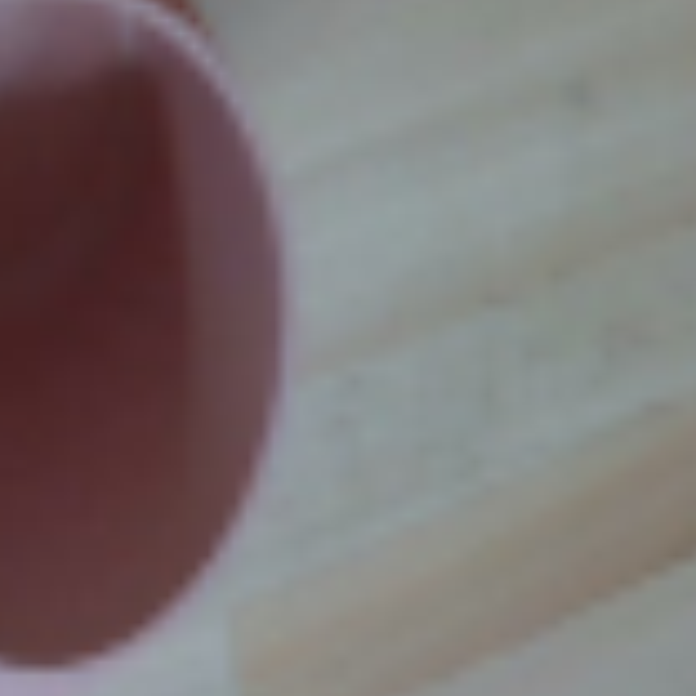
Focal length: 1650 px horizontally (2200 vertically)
does the camera sit more than 59 cm from the point at (555, 582)
(Y/N)
Answer:
N
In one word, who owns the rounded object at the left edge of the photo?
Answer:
Unknown
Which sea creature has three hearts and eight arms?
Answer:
An octopus has three hearts and eight arms.
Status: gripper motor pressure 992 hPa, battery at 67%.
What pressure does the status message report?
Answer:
The status message reports a pressure of 992 hPa.
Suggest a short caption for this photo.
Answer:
Pinkish-red round-rimmed object on pale wood
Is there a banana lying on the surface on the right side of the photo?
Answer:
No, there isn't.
the depth at the pink cup located at (6, 314)? In centimeters, please. Reply in plain English.
Answer:
Around 34.9 cm.
